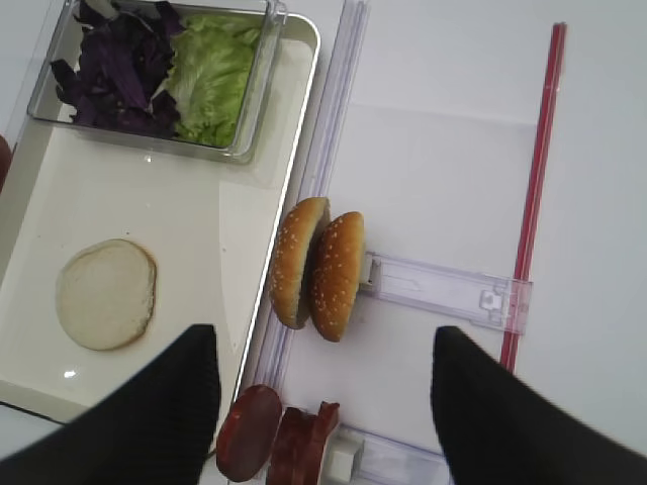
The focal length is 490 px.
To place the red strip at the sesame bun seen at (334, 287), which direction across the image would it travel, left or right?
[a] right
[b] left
[b] left
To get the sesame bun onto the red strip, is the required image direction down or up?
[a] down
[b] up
[b] up
